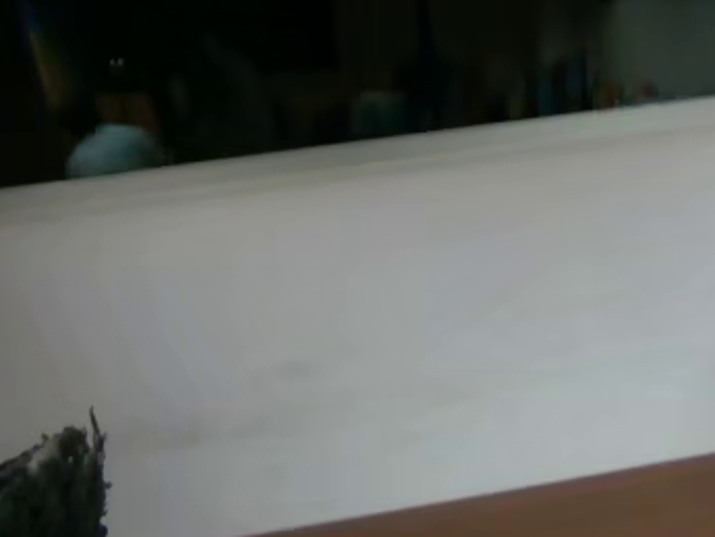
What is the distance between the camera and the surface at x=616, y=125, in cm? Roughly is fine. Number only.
64
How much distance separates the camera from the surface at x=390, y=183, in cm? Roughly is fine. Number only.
65
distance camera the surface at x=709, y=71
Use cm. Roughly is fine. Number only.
68
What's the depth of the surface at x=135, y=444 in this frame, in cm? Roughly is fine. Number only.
70
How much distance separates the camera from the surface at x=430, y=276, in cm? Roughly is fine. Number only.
67
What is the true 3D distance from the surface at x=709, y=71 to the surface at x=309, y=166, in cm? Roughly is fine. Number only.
44
